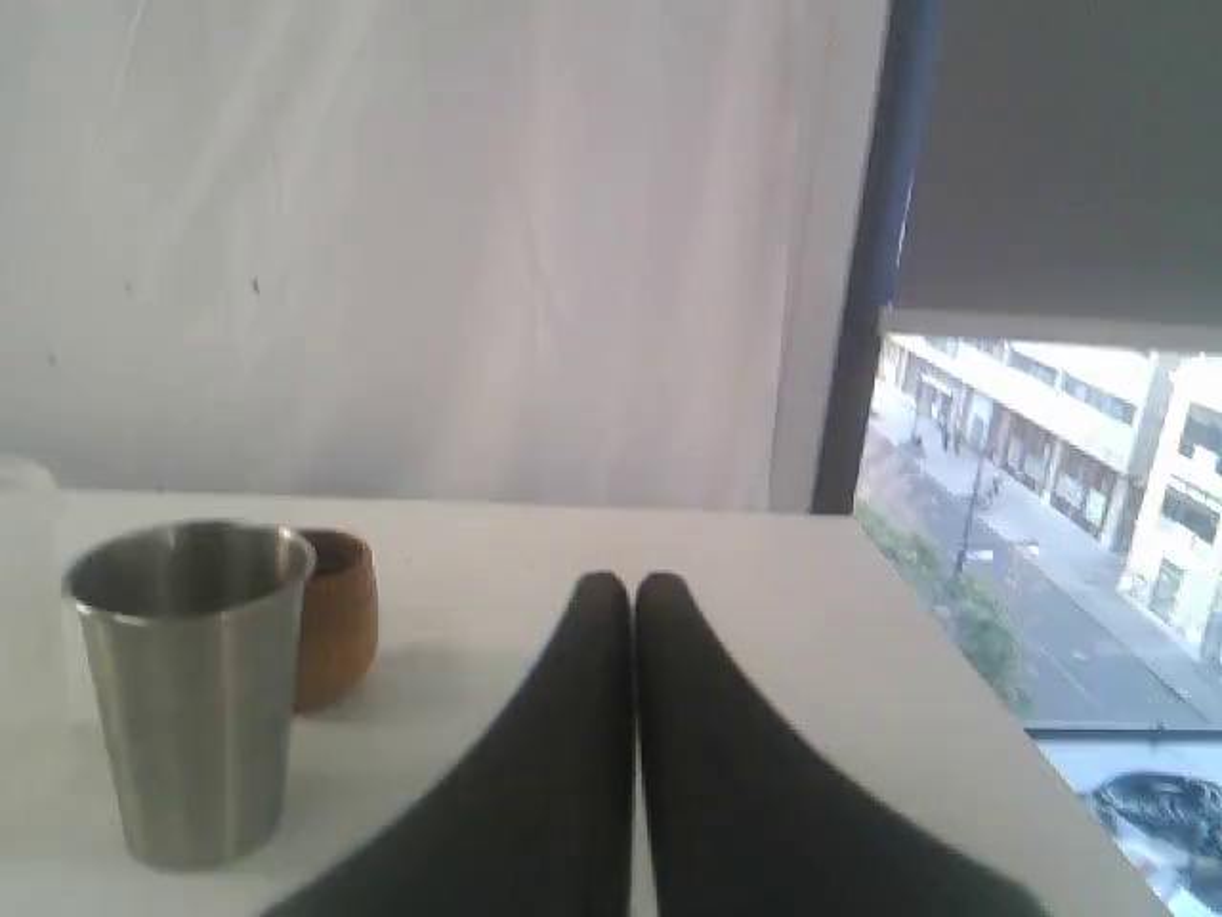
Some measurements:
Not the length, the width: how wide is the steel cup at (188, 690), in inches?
3.3 inches.
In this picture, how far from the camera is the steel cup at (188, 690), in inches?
14.4 inches.
